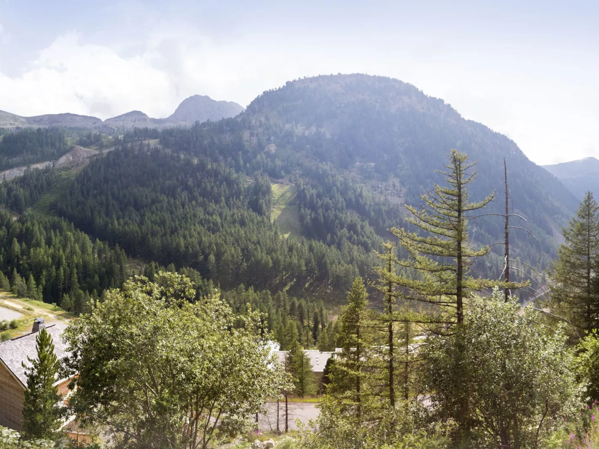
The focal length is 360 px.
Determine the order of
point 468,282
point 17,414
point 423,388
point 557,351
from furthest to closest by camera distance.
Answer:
1. point 17,414
2. point 468,282
3. point 423,388
4. point 557,351

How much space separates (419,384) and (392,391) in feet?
24.8

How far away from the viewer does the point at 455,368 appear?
598 inches

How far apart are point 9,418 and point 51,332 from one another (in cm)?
826

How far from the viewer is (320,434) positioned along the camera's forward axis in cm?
1577

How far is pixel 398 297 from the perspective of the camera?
2283 centimetres

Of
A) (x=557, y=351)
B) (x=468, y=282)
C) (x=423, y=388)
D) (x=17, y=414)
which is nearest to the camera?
(x=557, y=351)

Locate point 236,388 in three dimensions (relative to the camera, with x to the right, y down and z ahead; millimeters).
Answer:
(-2711, 7059, 15494)

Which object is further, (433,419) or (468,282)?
(468,282)

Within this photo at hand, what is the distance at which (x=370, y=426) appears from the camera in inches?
909

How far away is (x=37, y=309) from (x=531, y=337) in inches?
3642

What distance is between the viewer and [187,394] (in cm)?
1535

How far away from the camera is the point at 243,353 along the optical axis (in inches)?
624

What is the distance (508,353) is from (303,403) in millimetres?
49490

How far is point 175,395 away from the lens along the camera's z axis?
14.6 m

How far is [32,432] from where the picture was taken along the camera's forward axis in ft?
64.9

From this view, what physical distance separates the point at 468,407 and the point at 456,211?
10.3 metres

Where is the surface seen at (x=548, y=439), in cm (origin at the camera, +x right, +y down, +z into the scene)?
(899, 779, 1329)

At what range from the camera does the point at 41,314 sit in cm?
7247

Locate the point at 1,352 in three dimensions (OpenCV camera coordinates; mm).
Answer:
(-26444, 11391, 31571)

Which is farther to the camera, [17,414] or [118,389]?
[17,414]

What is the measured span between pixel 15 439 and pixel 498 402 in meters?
21.0

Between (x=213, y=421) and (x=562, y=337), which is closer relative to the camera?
(x=562, y=337)
